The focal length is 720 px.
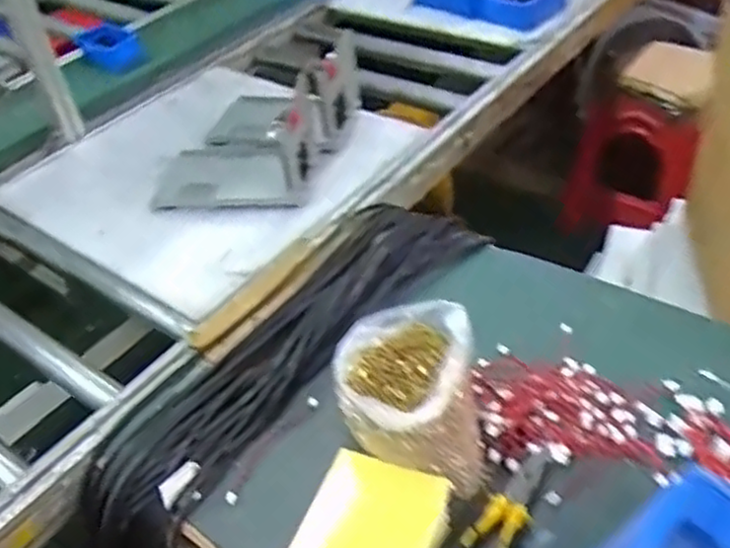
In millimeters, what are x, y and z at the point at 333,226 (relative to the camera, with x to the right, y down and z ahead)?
(-49, -75, 1143)

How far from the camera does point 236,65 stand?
173.0 cm

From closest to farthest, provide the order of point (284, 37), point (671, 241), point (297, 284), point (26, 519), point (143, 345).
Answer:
point (26, 519)
point (297, 284)
point (143, 345)
point (671, 241)
point (284, 37)

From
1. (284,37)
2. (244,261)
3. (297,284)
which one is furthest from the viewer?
(284,37)

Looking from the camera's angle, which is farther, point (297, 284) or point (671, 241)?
point (671, 241)

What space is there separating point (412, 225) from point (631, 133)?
1113mm

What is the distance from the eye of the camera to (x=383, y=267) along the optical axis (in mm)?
1034

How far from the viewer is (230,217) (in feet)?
3.889

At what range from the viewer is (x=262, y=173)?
50.89 inches

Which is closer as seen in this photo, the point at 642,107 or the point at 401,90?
the point at 401,90

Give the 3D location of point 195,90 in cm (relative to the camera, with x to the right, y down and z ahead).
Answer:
(-38.4, -41.7, 163.5)

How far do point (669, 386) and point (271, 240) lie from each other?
0.637m

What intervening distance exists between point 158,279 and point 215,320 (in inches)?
7.54

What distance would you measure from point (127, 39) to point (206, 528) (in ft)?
4.205

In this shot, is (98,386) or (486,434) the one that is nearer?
(486,434)

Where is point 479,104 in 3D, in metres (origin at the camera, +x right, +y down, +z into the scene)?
(0.225, -0.333, 1.412)

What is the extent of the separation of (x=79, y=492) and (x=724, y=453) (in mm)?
743

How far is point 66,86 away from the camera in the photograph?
1718 millimetres

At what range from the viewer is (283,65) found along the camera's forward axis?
1859mm

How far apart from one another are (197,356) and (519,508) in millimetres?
456

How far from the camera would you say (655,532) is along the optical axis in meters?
0.719

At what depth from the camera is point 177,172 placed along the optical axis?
128.0 centimetres

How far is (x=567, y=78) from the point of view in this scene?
7.607 feet
